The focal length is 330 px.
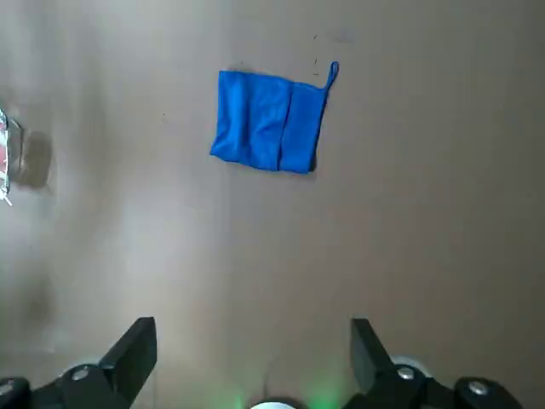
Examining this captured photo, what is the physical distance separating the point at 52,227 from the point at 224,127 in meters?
0.369

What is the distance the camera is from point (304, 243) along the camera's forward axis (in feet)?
1.931

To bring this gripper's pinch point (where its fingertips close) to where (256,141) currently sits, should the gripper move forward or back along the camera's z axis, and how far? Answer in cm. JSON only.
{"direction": "forward", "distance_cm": 39.3}

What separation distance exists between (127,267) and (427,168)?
0.563 m

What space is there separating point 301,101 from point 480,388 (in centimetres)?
49.9

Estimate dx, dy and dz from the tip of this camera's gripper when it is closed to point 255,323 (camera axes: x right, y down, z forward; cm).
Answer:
(-2.7, 16.7, 46.7)

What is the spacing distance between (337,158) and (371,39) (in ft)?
0.637

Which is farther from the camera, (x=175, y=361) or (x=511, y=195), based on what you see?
(x=175, y=361)

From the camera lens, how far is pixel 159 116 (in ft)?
1.816

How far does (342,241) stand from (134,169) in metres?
0.387

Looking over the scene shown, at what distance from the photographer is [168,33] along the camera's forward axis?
527mm

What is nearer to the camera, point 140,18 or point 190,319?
point 140,18

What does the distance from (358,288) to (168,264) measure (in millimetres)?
351

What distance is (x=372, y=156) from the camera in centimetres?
55.5

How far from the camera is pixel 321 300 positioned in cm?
60.9

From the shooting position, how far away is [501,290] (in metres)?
0.593

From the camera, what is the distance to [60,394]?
88 millimetres

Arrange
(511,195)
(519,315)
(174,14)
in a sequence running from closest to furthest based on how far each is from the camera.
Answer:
(174,14) < (511,195) < (519,315)

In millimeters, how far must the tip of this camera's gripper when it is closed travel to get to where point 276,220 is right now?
428

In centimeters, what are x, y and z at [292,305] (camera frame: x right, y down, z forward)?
(3.5, 18.5, 61.3)

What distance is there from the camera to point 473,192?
56.1cm

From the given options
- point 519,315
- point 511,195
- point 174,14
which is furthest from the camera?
point 519,315

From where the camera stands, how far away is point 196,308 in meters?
0.620

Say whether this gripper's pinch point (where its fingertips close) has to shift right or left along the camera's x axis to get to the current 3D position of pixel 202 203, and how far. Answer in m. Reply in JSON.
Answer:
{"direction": "left", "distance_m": 0.117}

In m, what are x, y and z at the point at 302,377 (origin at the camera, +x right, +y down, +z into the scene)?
(0.057, 0.337, 0.642)

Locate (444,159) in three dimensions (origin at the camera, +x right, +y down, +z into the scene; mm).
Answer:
(288, -78, 552)

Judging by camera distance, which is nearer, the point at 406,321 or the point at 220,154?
the point at 220,154
